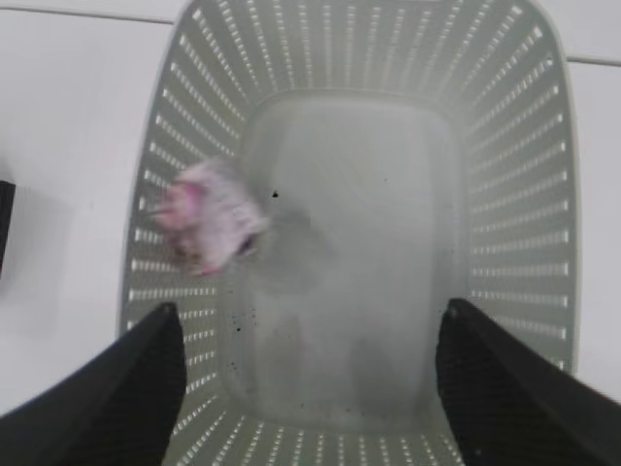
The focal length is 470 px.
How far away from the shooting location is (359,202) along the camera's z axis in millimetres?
259

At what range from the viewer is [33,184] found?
0.273m

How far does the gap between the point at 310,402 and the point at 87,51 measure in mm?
236

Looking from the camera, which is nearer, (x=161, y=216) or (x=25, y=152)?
(x=161, y=216)

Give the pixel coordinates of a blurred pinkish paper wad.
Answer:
(209, 228)

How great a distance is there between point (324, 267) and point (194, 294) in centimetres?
6.9

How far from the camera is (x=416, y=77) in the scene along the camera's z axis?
24.5 centimetres

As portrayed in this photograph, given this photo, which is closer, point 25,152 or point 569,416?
point 569,416

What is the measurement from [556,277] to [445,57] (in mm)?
113

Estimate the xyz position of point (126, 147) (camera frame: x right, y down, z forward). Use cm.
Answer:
(-10.6, -3.9, 27.3)

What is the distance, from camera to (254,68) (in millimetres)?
242

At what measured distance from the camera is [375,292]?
0.251 m

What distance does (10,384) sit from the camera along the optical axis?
0.840 ft

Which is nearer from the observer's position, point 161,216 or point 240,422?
point 161,216

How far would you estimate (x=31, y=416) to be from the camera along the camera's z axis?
0.072 m

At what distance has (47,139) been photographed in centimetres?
27.6

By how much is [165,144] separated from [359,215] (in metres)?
0.111

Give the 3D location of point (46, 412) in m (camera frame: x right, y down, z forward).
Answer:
(-0.041, 0.030, 0.073)
